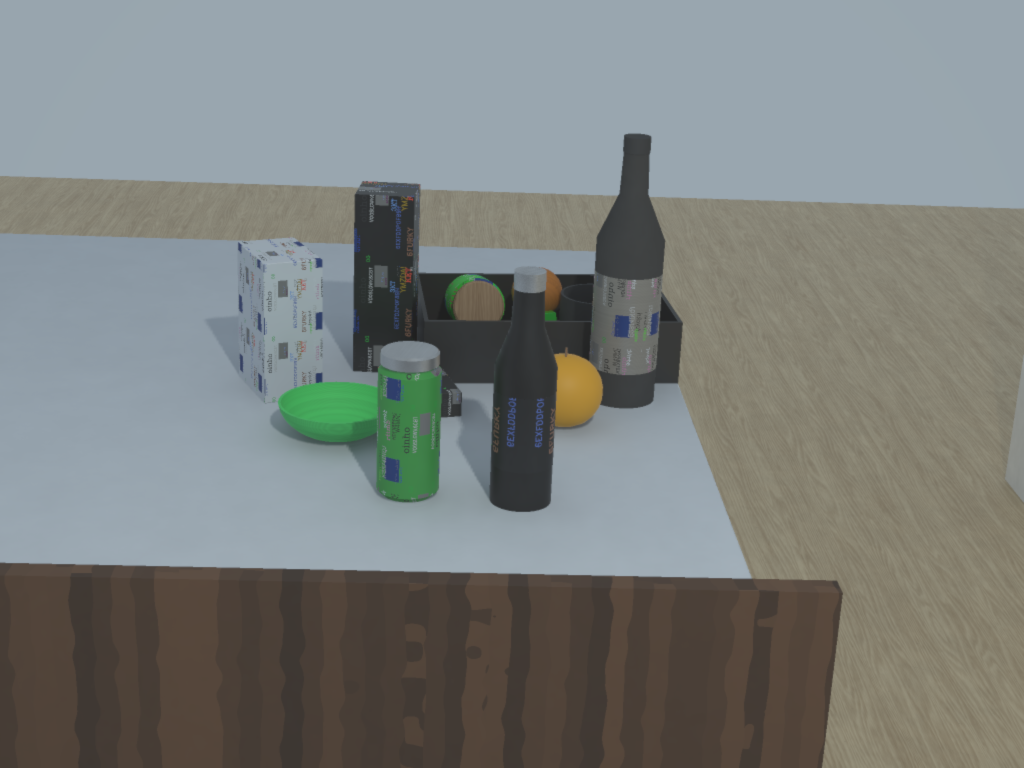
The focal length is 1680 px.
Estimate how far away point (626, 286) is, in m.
1.834
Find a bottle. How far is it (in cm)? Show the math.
Location: (628, 286)
Opposite edges: (620, 407), (637, 133)
Apparent size = √((637 − 620)² + (407 − 133)²) = 275 px
True size ≈ 30.5 cm
Depth = focal length × true size ÷ apparent size = 1680 × 30.5 ÷ 275 = 186.3 cm
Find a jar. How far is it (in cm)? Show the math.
Location: (408, 421)
Opposite edges: (406, 502), (411, 341)
Apparent size = √((411 − 406)² + (502 − 341)²) = 161 px
True size ≈ 15.4 cm
Depth = focal length × true size ÷ apparent size = 1680 × 15.4 ÷ 161 = 160.7 cm
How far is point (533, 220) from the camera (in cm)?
596.0
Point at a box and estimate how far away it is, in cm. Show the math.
Location: (279, 316)
Opposite edges: (279, 238), (281, 394)
Apparent size = √((281 − 279)² + (394 − 238)²) = 156 px
True size ≈ 17.5 cm
Depth = focal length × true size ÷ apparent size = 1680 × 17.5 ÷ 156 = 188.5 cm
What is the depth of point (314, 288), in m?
1.831
